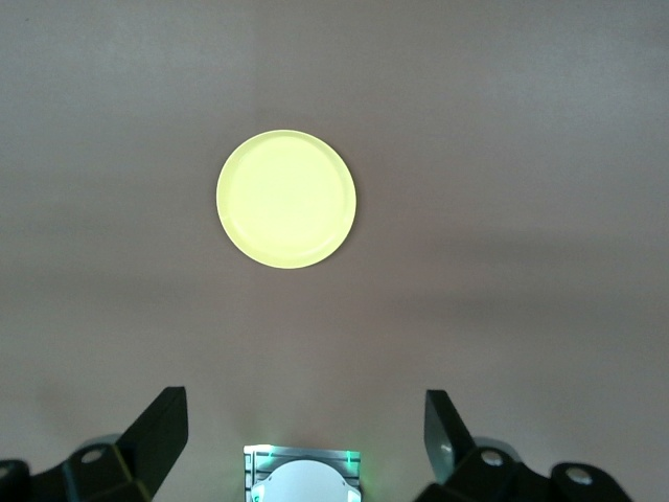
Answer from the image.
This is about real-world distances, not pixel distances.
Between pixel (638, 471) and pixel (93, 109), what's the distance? 100.2 cm.
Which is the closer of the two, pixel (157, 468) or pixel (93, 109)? Pixel (157, 468).
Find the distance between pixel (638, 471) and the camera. 67.4 cm.
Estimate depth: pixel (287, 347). 62.0 cm.
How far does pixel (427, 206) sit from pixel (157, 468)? 48.2 cm.
